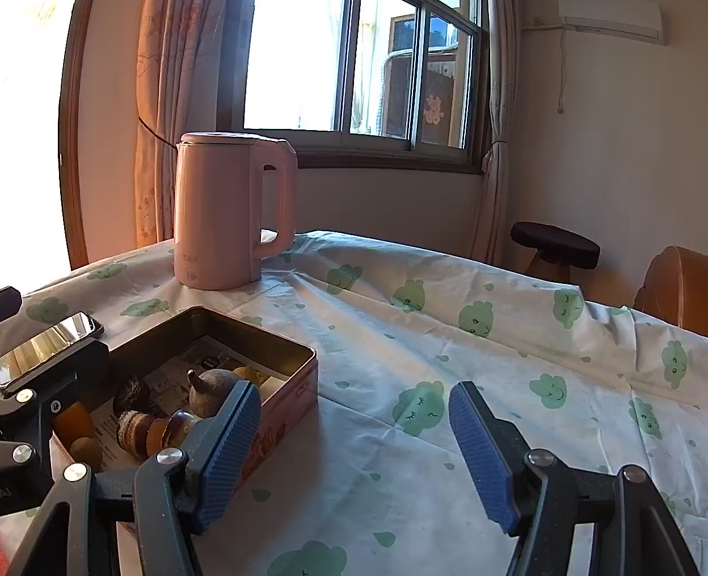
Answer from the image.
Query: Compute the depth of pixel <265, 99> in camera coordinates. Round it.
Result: 120 cm.
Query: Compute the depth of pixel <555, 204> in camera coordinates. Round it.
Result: 213 cm.
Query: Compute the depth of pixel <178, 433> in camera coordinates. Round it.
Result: 17 cm.
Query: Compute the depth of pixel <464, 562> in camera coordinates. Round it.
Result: 15 cm.
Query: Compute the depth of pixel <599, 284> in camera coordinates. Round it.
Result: 200 cm.
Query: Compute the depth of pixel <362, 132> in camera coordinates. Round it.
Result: 160 cm.
